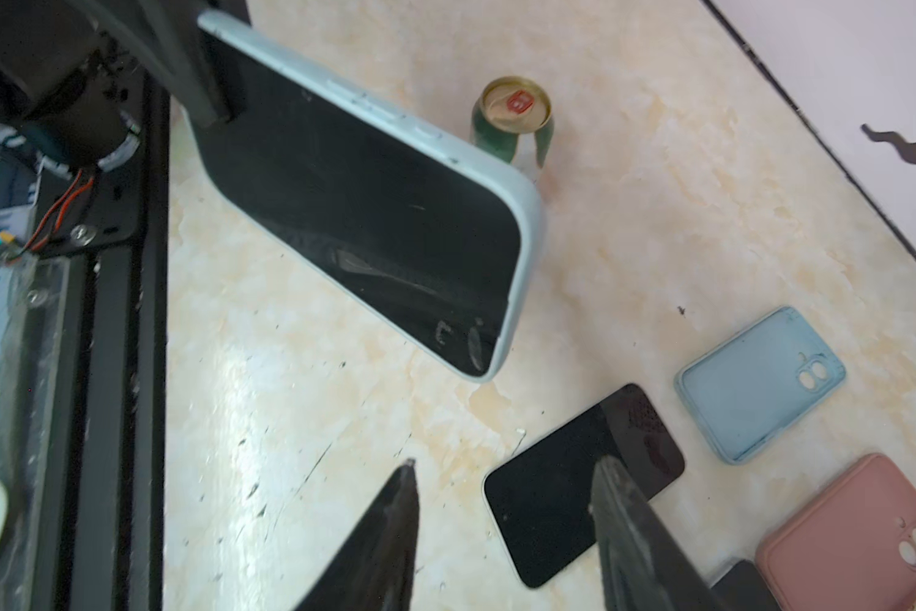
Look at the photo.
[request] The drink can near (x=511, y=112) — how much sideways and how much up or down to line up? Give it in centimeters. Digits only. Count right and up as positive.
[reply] +1, +3
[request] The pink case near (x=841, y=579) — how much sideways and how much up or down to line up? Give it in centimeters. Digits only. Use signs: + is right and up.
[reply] +24, -24
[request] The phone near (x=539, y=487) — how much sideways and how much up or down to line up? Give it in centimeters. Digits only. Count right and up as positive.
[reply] +3, -18
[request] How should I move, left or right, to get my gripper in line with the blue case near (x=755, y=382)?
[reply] right
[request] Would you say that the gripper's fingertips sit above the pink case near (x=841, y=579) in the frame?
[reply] yes
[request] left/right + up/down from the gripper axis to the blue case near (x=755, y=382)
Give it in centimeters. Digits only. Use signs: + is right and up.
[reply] +22, -17
